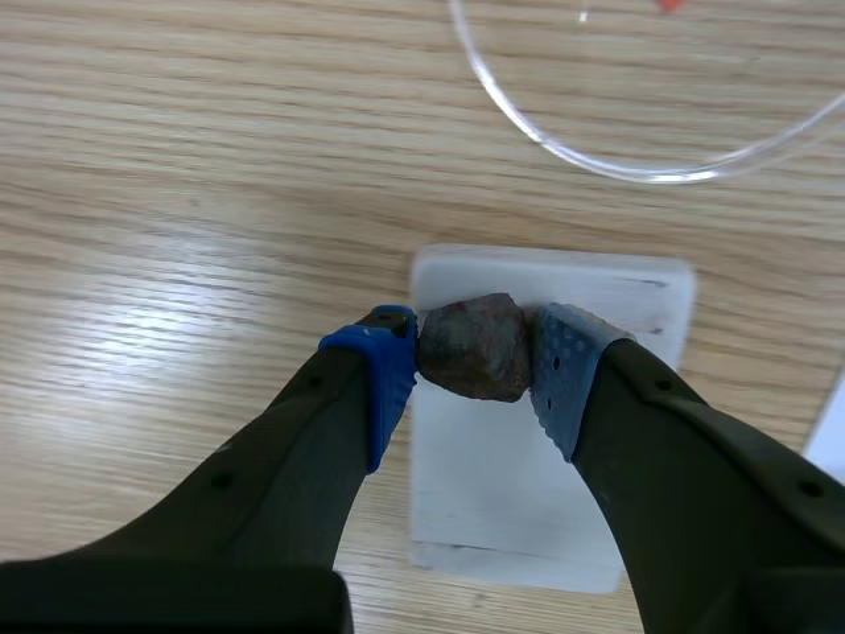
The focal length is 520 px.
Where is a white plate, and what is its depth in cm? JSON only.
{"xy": [530, 502], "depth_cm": 13.5}
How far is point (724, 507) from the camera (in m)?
0.073
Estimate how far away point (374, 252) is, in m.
0.123
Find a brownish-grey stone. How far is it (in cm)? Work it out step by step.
Position in the image: (478, 338)
Opposite edges: (417, 348), (528, 348)
Apparent size = 528 - 417 = 111 px
Real size ≈ 2.7 cm
Depth = focal length * real size / apparent size = 520 * 2.7 / 111 = 12.6 cm
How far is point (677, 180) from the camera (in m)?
0.108
